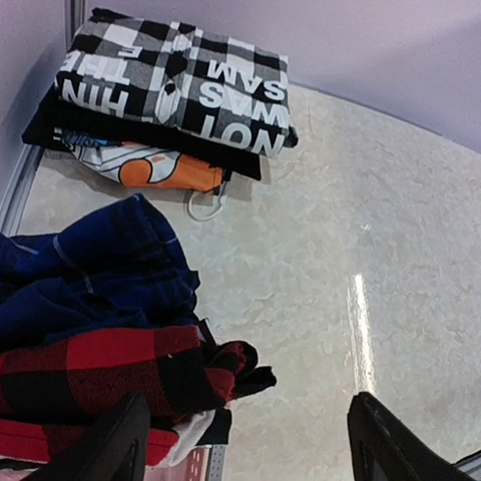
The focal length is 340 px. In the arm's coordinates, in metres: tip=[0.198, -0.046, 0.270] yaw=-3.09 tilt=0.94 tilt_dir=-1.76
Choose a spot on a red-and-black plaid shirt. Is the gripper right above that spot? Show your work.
Red-and-black plaid shirt: at (79, 373)
Spot straight below the gripper: (217, 407)
Error right in the image ≈ -0.057 m
Error up in the image ≈ 0.010 m
Image right, in the arm's axes = (cos(yaw), sin(yaw)) = (cos(-3.09), sin(-3.09)) = (-0.999, -0.052)
Image up, in the arm's axes = (-sin(yaw), cos(yaw)) = (0.052, -0.999)
Move = error right * image right + error up * image up = -0.057 * (-0.999, -0.052) + 0.010 * (0.052, -0.999) = (0.057, -0.007) m
Target = tip + move = (0.198, -0.046) + (0.057, -0.007) = (0.255, -0.053) m
Distance to move = sqrt(0.057^2 + (-0.007)^2) = 0.057 m
Lined up (within 0.02 m)? 0.057 >= 0.02, so no
